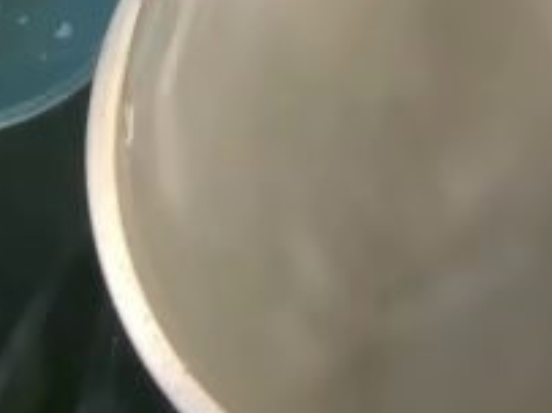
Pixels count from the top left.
Find the real distance, not the image one, between the spot at x=23, y=172 and the beige cup at x=474, y=156. Measure in centimeters. Leave out the unit. 15.2
Find the real distance, not the image one, between the spot at x=439, y=226 and the spot at x=382, y=207. Measure in centimeters. Leave out the unit. 0.9
Find the real distance, not the image one, between the spot at x=4, y=58 and the spot at x=246, y=161. Measure in centimeters. Leave out the unit. 6.9
Find the real distance, not the image one, between the spot at x=354, y=112 and the spot at x=248, y=188. Measure in centimeters. Leave out the unit. 1.8
Of the spot at x=439, y=226 and the spot at x=4, y=58, which sits deeper in the scene? spot at x=4, y=58
What distance separates the beige cup at x=474, y=156 from the camera (centimeters)? Leave out the unit. 12.0
